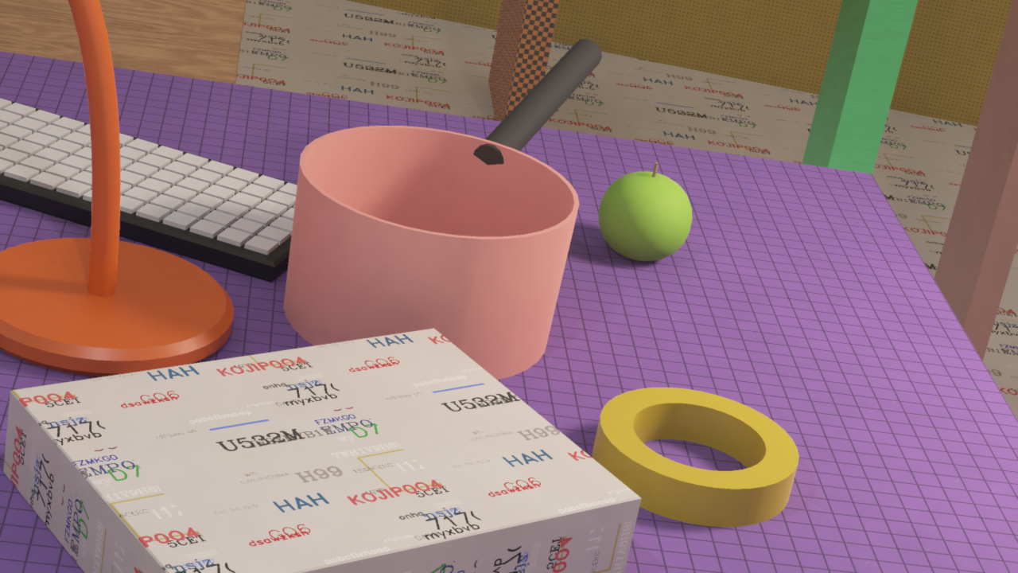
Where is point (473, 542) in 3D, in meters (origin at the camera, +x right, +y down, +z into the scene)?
(-0.017, 0.121, 0.991)

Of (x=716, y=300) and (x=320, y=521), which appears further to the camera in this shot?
(x=716, y=300)

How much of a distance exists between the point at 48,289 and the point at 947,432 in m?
0.547

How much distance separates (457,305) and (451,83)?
111.98 inches

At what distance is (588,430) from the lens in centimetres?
120.7

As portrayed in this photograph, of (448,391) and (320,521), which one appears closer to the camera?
(320,521)

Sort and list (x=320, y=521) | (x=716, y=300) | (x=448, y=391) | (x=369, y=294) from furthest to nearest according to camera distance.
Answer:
(x=716, y=300) > (x=369, y=294) > (x=448, y=391) > (x=320, y=521)

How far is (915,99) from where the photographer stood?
4339mm

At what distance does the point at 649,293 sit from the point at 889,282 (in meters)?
0.199

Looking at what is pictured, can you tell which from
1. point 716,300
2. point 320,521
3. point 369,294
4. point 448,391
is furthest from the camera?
point 716,300

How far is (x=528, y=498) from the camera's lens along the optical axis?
102.8 centimetres

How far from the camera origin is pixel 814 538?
44.83 inches

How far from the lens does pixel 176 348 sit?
1.176 meters

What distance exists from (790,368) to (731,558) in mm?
252

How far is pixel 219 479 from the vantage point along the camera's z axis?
3.259 feet

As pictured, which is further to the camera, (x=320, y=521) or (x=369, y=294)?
(x=369, y=294)

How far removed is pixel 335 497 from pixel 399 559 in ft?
0.165

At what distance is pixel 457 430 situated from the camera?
1079mm

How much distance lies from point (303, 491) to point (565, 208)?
1.154ft

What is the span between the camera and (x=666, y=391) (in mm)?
1215

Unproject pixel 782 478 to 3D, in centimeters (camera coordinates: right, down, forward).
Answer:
(14.9, 10.5, 114.3)

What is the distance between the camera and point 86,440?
1.005m

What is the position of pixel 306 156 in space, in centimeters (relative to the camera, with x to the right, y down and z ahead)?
(-12.2, -7.8, 126.2)
